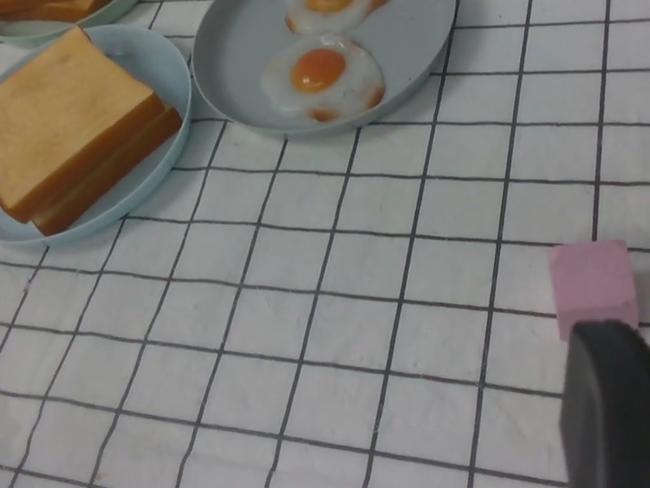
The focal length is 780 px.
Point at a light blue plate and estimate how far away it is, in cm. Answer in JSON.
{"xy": [139, 48], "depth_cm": 59.2}
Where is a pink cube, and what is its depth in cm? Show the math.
Pixel: (589, 265)
Opposite edges: (554, 293), (633, 281)
Size in pixels = sqrt((633 - 554)^2 + (293 - 281)^2) = 80 px
Actual size: about 3.5 cm
Distance from the camera = focal length * actual size / size in pixels = 780 * 3.5 / 80 = 34.1 cm
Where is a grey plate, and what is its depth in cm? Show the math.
Pixel: (400, 34)
Opposite edges: (192, 58), (454, 8)
Size in pixels = sqrt((454 - 192)^2 + (58 - 8)^2) = 267 px
Actual size: about 18.5 cm
Distance from the camera = focal length * actual size / size in pixels = 780 * 18.5 / 267 = 54.0 cm
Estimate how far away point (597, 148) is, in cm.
44.1
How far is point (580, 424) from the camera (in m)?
0.090
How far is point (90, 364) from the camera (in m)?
0.456
